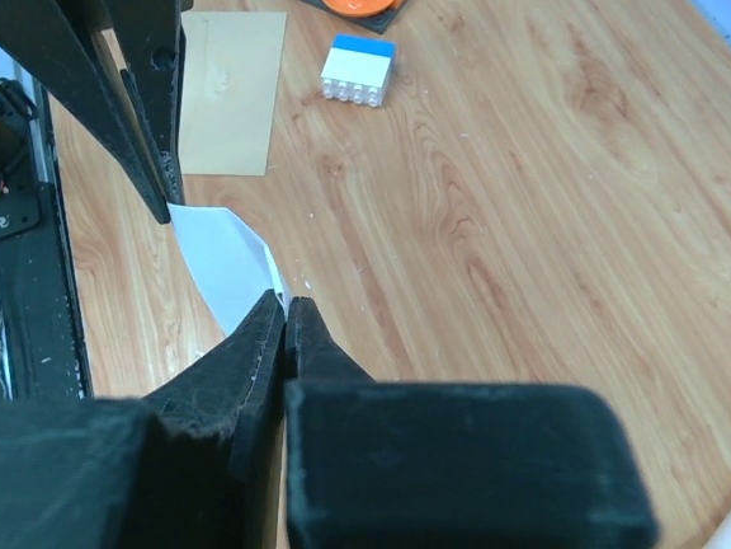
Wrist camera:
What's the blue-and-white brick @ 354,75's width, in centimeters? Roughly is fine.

~7 centimeters.

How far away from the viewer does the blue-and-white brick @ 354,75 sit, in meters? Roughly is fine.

~0.55 meters.

